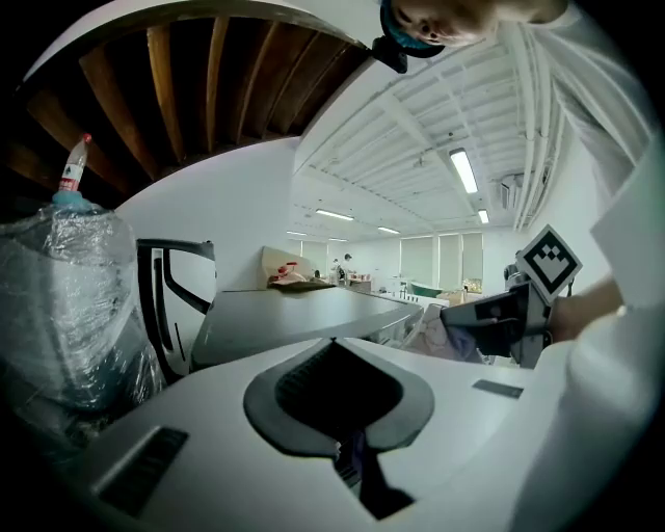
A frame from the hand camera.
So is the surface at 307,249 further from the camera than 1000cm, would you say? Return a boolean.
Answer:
false
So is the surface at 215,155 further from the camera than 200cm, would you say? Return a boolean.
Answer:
false
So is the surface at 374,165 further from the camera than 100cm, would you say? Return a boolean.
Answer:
true
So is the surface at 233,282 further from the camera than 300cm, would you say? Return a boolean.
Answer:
false
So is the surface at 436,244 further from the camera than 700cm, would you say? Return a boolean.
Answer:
false
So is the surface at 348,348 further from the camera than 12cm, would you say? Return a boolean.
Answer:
false
